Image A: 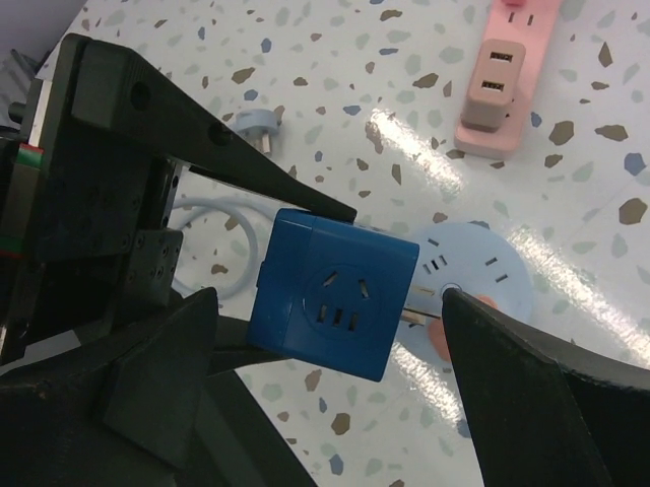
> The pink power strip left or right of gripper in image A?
right
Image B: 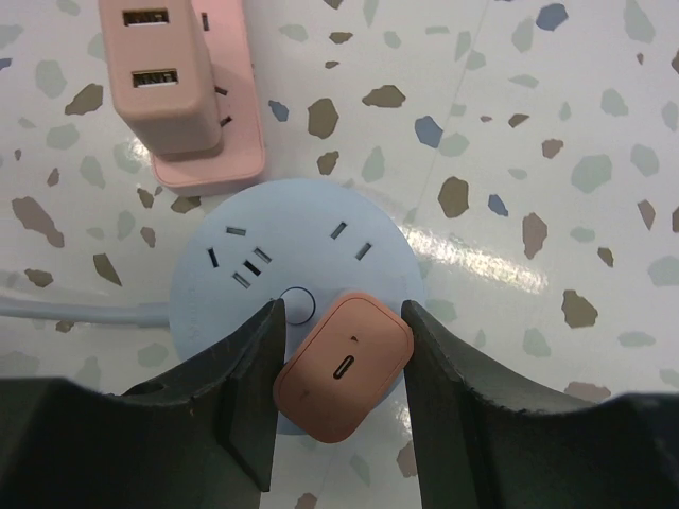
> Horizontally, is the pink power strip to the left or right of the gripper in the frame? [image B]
left
